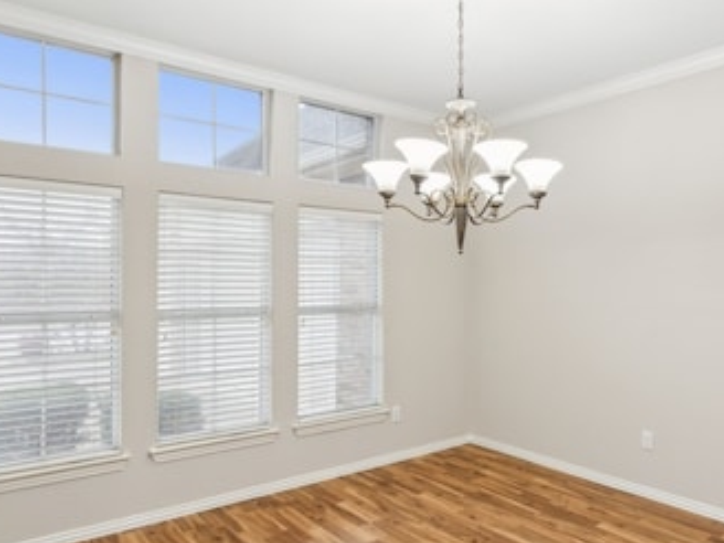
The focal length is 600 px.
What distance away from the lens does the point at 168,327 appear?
3954 millimetres

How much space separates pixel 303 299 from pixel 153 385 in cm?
112

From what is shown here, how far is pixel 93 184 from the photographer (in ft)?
12.2

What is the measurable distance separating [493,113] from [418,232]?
121cm

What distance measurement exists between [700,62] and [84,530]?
4.56 meters

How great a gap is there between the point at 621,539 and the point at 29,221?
369 centimetres

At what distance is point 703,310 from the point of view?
11.2 ft

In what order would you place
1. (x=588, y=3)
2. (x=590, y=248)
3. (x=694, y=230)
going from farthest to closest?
1. (x=590, y=248)
2. (x=694, y=230)
3. (x=588, y=3)

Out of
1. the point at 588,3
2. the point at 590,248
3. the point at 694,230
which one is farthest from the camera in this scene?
the point at 590,248

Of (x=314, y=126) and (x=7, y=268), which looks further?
(x=314, y=126)

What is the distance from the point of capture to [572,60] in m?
3.68

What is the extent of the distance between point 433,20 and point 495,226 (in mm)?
2166

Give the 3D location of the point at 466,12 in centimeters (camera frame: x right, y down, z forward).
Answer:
(58, -138, 313)

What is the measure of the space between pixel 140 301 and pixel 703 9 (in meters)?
3.55

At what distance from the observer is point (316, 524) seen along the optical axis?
3650 mm

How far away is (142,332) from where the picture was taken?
3.83 metres

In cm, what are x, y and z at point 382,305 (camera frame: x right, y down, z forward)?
(20, 27, 477)

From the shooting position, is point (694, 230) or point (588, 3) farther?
point (694, 230)

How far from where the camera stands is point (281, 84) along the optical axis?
4.31 meters

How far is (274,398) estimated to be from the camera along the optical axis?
4.29m

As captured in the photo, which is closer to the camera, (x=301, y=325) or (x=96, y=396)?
(x=96, y=396)

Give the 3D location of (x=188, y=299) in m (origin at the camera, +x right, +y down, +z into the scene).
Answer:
(-1.05, 0.18, 4.01)

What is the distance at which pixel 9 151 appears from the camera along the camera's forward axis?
138 inches
